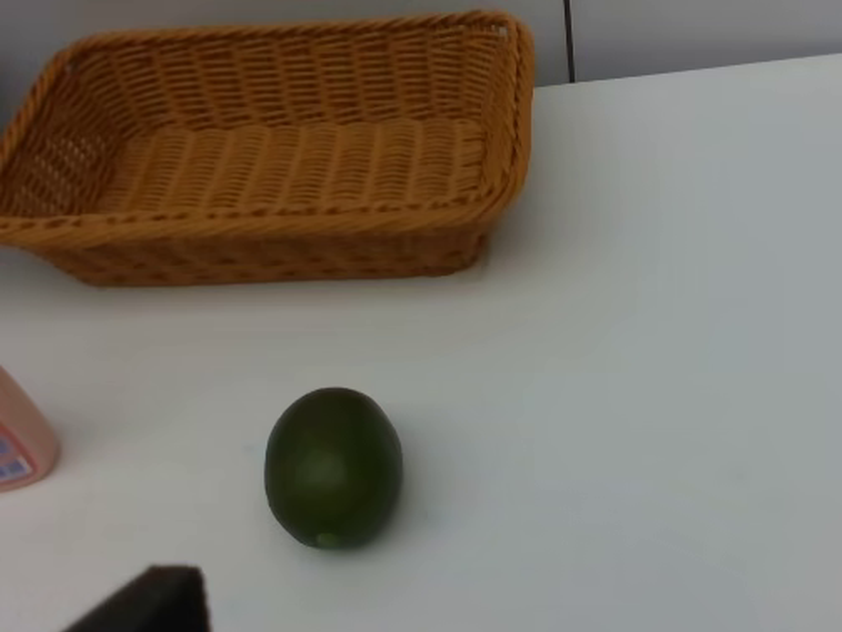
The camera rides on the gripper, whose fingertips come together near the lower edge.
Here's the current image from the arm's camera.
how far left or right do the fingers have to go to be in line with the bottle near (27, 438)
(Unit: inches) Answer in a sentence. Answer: Relative to the jaws, the side-to-side position of the bottle near (27, 438) is 9.0 in to the left.
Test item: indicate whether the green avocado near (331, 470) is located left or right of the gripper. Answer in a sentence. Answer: Relative to the gripper, the green avocado near (331, 470) is on the left.
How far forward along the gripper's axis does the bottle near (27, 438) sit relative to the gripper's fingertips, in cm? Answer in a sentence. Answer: Moving straight along its axis, the tool tip reaches the level of the bottle near (27, 438) after 30.6 cm.
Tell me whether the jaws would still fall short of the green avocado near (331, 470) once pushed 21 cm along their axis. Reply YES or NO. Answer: YES
